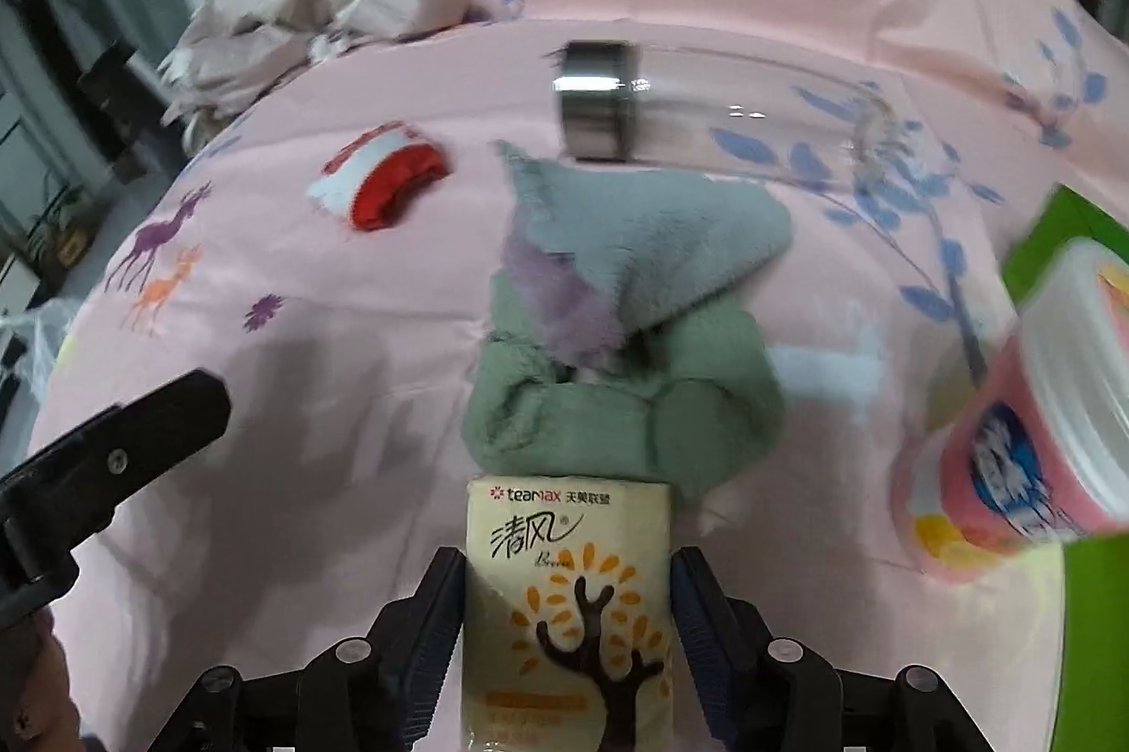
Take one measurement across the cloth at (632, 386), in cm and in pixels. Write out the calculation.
Physical size ≈ 9.5 cm
Endpoints: (479, 365), (783, 407)
Size in pixels = sqrt((783 - 479)^2 + (407 - 365)^2) = 307 px
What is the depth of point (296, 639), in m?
0.130
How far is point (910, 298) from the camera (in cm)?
16.5
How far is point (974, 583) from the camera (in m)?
0.115
